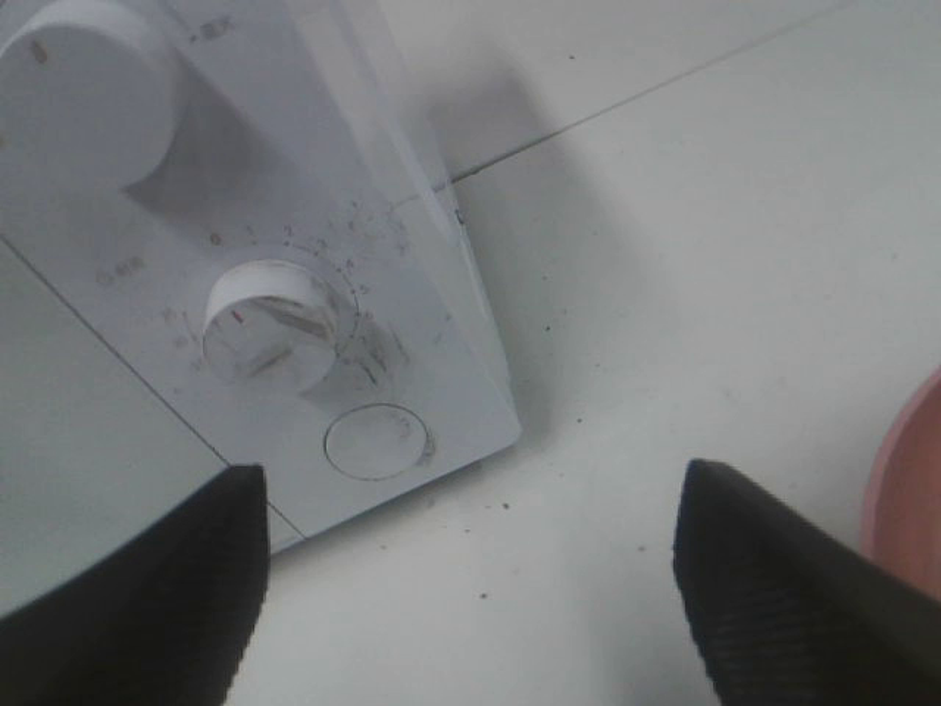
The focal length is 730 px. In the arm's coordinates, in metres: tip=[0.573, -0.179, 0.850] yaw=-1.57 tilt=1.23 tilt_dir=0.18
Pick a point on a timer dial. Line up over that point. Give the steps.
Timer dial: at (272, 325)
Going straight down, the gripper lands: below the image
Offset right in the image ~ -0.062 m
Offset up in the image ~ 0.081 m
Image right, in the arm's axes = (cos(yaw), sin(yaw)) = (cos(-1.57), sin(-1.57)) = (0.001, -1.000)
Image up, in the arm's axes = (-sin(yaw), cos(yaw)) = (1.000, 0.001)
Move = offset right * image right + offset up * image up = -0.062 * (0.001, -1.000) + 0.081 * (1.000, 0.001) = (0.081, 0.062) m
New position = tip + move = (0.573, -0.179) + (0.081, 0.062) = (0.654, -0.117) m
Length of the move = sqrt(0.081**2 + 0.062**2) = 0.102 m
Lined up already (within 0.02 m)? 0.102 >= 0.02, so no
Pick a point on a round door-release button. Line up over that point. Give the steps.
Round door-release button: at (378, 439)
Going straight down, the gripper lands: below the image
Offset right in the image ~ -0.068 m
Offset up in the image ~ 0.093 m
Image right, in the arm's axes = (cos(yaw), sin(yaw)) = (cos(-1.57), sin(-1.57)) = (0.001, -1.000)
Image up, in the arm's axes = (-sin(yaw), cos(yaw)) = (1.000, 0.001)
Move = offset right * image right + offset up * image up = -0.068 * (0.001, -1.000) + 0.093 * (1.000, 0.001) = (0.093, 0.068) m
New position = tip + move = (0.573, -0.179) + (0.093, 0.068) = (0.666, -0.111) m
Length of the move = sqrt(0.093**2 + 0.068**2) = 0.115 m
Lined up already (within 0.02 m)? 0.115 >= 0.02, so no
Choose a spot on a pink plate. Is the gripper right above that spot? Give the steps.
Pink plate: at (910, 487)
Going straight down, the gripper lands: below the image
Offset right in the image ~ 0.081 m
Offset up in the image ~ 0.045 m
Image right, in the arm's axes = (cos(yaw), sin(yaw)) = (cos(-1.57), sin(-1.57)) = (0.001, -1.000)
Image up, in the arm's axes = (-sin(yaw), cos(yaw)) = (1.000, 0.001)
Move = offset right * image right + offset up * image up = 0.081 * (0.001, -1.000) + 0.045 * (1.000, 0.001) = (0.045, -0.081) m
New position = tip + move = (0.573, -0.179) + (0.045, -0.081) = (0.618, -0.260) m
Length of the move = sqrt(0.045**2 + (-0.081)**2) = 0.093 m
Lined up (within 0.02 m)? 0.093 >= 0.02, so no
